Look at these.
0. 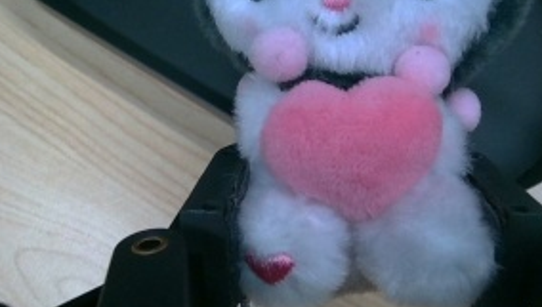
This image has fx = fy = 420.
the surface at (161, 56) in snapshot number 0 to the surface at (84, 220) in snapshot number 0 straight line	8cm.
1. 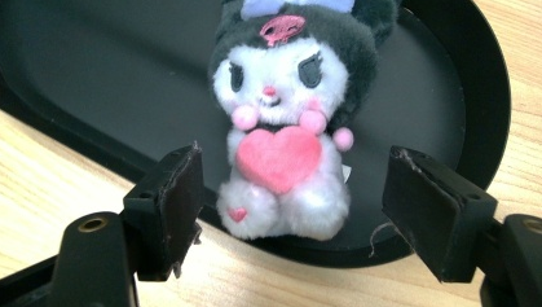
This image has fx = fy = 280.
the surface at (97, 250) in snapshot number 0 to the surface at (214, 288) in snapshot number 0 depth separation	10cm.
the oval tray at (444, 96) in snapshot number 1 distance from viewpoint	15cm.
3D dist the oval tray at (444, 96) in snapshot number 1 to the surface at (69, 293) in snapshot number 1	17cm.
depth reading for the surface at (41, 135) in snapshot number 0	19cm.
